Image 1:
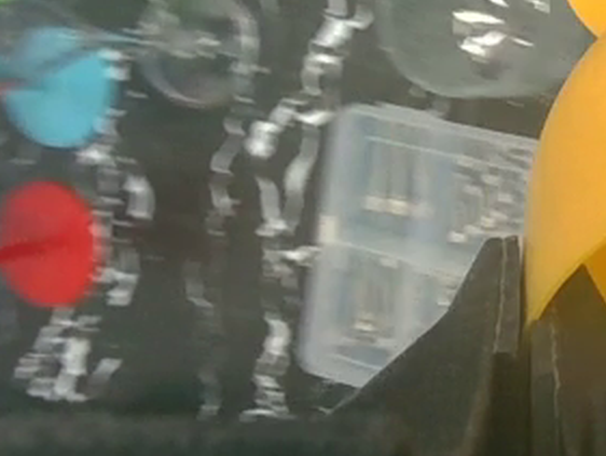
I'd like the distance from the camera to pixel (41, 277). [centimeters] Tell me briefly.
Estimated at 61.8 centimeters.
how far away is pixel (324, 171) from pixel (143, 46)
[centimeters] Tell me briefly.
Somewhere around 13.2 centimeters.
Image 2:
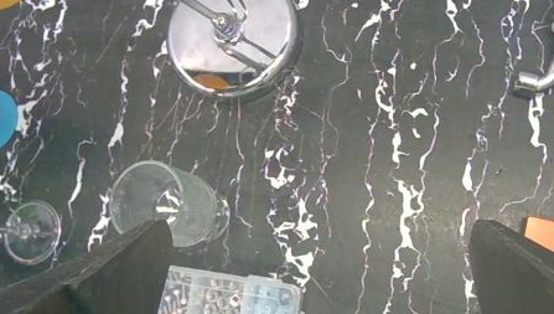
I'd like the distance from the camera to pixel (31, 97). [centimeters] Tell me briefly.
Estimated at 64.4 centimeters.
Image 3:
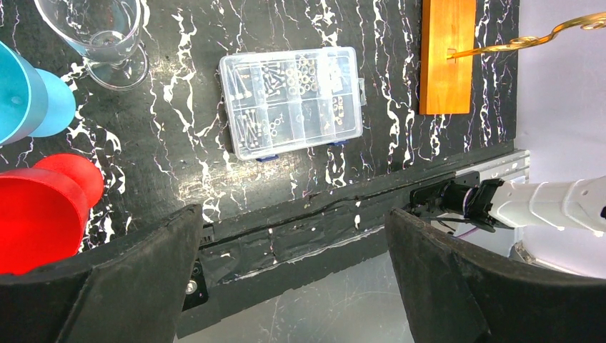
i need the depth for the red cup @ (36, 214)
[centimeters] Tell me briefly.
25.4 centimeters or so.
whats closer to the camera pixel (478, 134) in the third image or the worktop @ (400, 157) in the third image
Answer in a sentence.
It looks like the worktop @ (400, 157) in the third image is nearer.
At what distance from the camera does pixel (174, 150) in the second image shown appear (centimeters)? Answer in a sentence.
That's 57.8 centimeters.
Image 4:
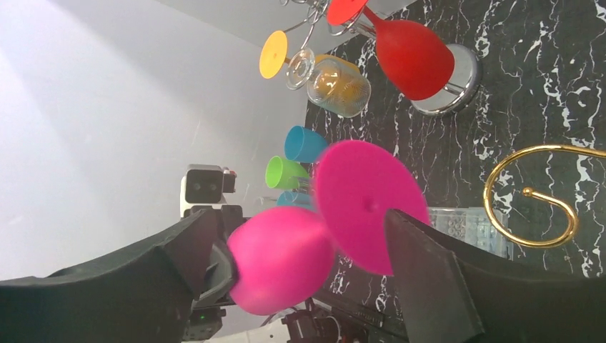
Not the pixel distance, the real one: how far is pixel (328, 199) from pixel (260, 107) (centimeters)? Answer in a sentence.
They're about 89.7 centimeters apart.
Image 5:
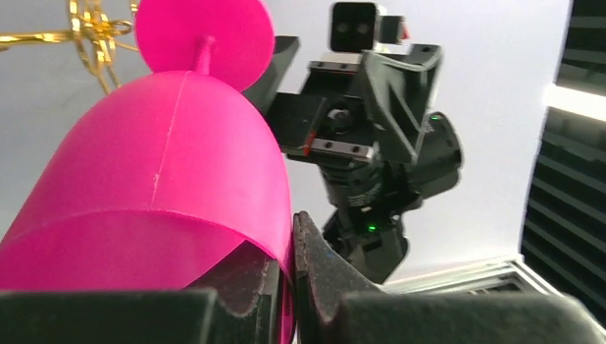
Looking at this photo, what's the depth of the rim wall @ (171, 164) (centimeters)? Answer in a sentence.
I'd say 11.3 centimeters.
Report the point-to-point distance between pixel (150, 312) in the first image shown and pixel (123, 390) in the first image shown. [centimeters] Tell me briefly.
Straight line: 5.2 centimeters.
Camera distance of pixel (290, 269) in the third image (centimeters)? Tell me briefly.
Estimated at 51.4 centimeters.
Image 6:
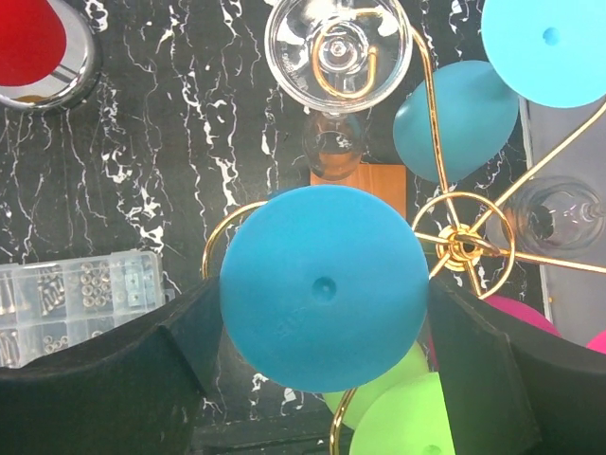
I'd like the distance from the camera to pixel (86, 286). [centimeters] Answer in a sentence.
I'd estimate 48.1 centimeters.
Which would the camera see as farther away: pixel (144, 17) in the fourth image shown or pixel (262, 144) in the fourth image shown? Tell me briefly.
Pixel (262, 144) in the fourth image shown, by depth.
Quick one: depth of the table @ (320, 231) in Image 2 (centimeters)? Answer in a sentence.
Its depth is about 51.7 centimeters.
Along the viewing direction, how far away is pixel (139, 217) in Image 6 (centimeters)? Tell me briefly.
Close to 51.9 centimeters.
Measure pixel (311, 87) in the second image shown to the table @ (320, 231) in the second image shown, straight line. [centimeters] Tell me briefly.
14.6 centimeters or so.
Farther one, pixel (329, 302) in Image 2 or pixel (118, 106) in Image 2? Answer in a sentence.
Pixel (118, 106) in Image 2 is the farther one.
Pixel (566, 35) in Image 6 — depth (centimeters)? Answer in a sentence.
I'd estimate 19.1 centimeters.
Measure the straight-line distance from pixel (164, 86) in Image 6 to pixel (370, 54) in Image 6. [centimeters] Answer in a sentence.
The distance is about 39.9 centimeters.
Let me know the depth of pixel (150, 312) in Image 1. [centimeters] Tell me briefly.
Around 58.4 centimeters.
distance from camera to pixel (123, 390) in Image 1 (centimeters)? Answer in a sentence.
Its depth is about 60.1 centimeters.
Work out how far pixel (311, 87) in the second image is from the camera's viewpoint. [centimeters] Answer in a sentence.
The depth is 54.8 centimeters.
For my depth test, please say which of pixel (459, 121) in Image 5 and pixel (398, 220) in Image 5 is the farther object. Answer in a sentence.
Pixel (459, 121) in Image 5 is further away.
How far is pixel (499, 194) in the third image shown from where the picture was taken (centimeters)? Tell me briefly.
50.2 centimeters from the camera.
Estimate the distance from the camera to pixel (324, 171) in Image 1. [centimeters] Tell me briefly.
About 51.2 centimeters from the camera.
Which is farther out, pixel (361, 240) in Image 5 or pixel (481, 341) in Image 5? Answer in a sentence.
The more distant is pixel (361, 240) in Image 5.
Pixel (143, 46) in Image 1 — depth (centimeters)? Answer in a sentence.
Pixel (143, 46) in Image 1 sits about 55.8 centimeters away.
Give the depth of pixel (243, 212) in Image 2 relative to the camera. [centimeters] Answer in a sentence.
The depth is 54.3 centimeters.
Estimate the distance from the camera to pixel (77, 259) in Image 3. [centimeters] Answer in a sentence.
I'd say 8.3 centimeters.
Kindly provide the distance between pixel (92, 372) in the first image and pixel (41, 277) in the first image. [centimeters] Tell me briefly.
Approximately 6.4 centimeters.
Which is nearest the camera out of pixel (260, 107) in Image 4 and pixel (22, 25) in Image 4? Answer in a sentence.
Pixel (22, 25) in Image 4 is nearer.
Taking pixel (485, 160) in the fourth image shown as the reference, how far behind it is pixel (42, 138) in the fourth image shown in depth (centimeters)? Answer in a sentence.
My estimate is 16.8 centimeters.
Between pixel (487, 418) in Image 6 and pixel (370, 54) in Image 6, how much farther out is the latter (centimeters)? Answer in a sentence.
Pixel (370, 54) in Image 6 sits 10.9 centimeters further back.
